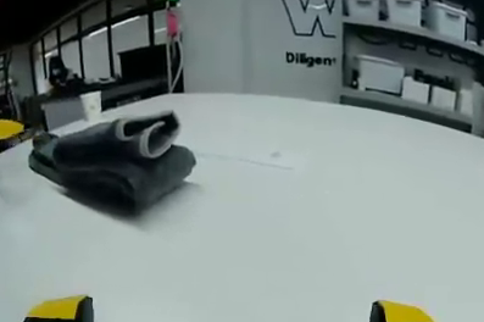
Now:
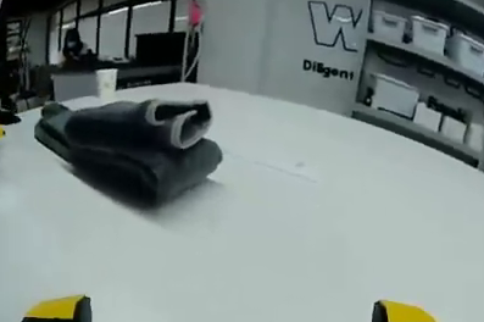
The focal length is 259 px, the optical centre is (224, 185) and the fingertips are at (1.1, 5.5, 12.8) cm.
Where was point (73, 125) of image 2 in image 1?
[59, 151]
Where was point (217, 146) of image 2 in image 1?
[189, 151]
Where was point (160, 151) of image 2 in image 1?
[132, 163]
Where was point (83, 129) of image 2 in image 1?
[68, 154]
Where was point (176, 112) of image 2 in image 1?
[144, 126]
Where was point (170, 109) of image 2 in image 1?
[137, 124]
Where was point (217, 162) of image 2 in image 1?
[191, 166]
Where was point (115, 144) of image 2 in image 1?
[96, 163]
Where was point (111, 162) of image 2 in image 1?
[95, 180]
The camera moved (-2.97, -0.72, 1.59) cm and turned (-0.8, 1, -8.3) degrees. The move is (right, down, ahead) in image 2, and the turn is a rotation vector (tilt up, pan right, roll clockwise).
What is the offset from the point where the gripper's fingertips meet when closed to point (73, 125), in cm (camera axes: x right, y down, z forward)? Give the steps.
Same point in image 1: (59, 151)
Lens distortion: too large to triangulate
Estimated depth ~ 25.6 cm
Right of the camera ~ -17.4 cm
Down from the camera ~ -7.0 cm
From the fingertips = (right, down, depth) - fingertips = (-17.4, -7.0, 25.6) - (1.1, 5.5, 12.8) = (-18.5, -12.5, 12.8) cm
Between the fingers? no
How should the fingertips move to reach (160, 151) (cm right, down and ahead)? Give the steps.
Same point in image 1: (132, 163)
Lens distortion: small
Without the rotation = (132, 163) rotated by (0.8, -1, 8.3) degrees = (131, 146)
Shift in x = 131 - 160 = -29 px
Pixels from centre = 131 - 224 = -93 px
Depth = (focal length * move right - pixels from centre * move ahead) / shift = (259 * (-2.97) - (-93) * 1.59) / (-29) = (-769.23 - (-147.87)) / (-29) = -621.36 / (-29) = 21.4 cm
Right of the camera = (x - centre x) * depth / focal length = (160 - 224) * 21.4 / 259 = -5.3 cm
Down from the camera = (y - centre y) * depth / focal length = (151 - 185) * 21.4 / 259 = -2.8 cm
From the fingertips = (right, down, depth) - fingertips = (-5.3, -2.8, 21.4) - (1.1, 5.5, 12.8) = (-6.4, -8.3, 8.6) cm
Between the fingers? no
